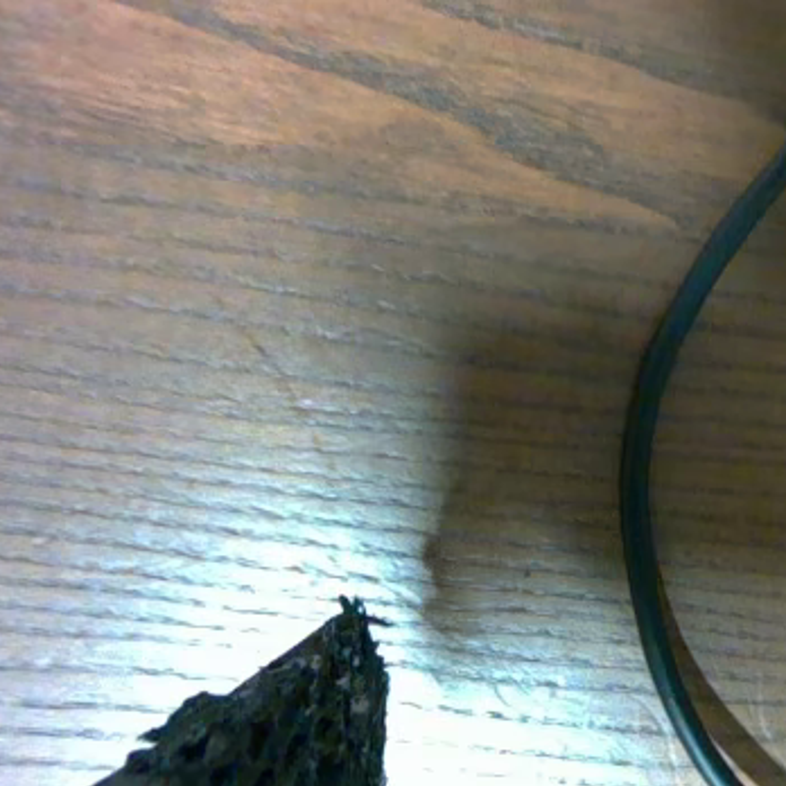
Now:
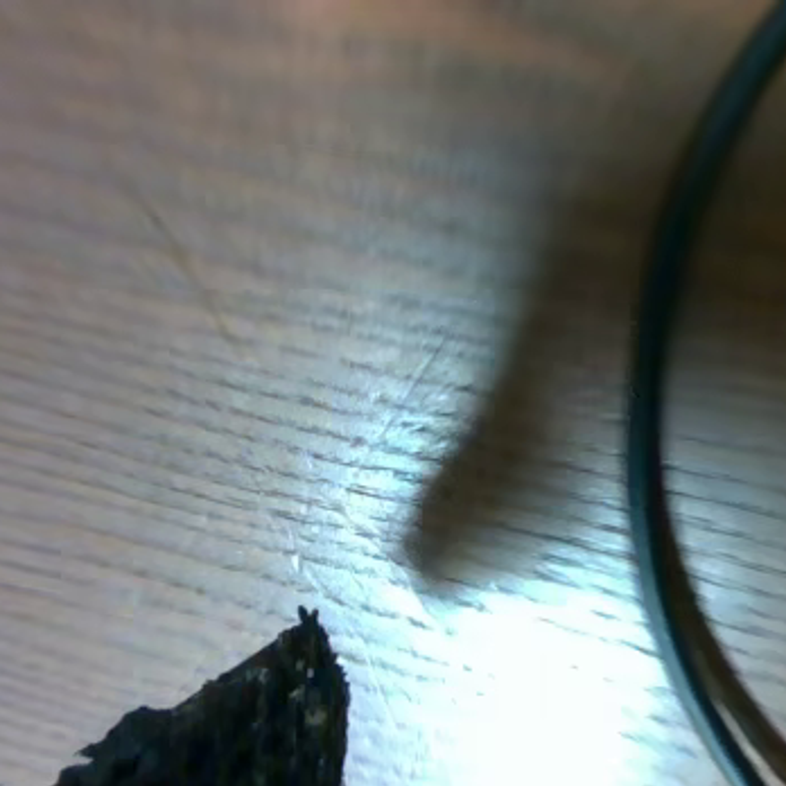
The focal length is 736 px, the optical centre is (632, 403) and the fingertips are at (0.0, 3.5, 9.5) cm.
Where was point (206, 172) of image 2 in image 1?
[311, 310]
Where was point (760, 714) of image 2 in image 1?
[744, 739]
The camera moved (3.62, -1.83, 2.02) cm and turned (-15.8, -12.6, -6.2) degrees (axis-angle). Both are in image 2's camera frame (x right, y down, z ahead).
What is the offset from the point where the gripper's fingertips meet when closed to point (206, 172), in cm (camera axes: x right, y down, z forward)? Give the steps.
In image 1: (311, 310)
Lens distortion: small
Corrected for the turn = (311, 310) rotated by (15.8, 12.6, 6.2) degrees = (495, 78)
Shift in x = 495 - 206 = 289 px
Pixels from centre = 495 - 632 = -137 px
Depth = (focal length * move right - pixels from centre * move ahead) / shift = (736 * 3.62 - (-137) * 2.02) / 289 = (2664.32 - (-276.74)) / 289 = 2941.06 / 289 = 10.2 cm
Right of the camera = (x - centre x) * depth / focal length = (206 - 632) * 10.2 / 736 = -5.9 cm
Down from the camera = (y - centre y) * depth / focal length = (172 - 403) * 10.2 / 736 = -3.2 cm
Offset = (right, down, depth) - fingertips = (-5.9, -3.2, 10.2) - (0.0, 3.5, 9.5) = (-5.9, -6.7, 0.7) cm
Would closing now pinch that exact spot? no
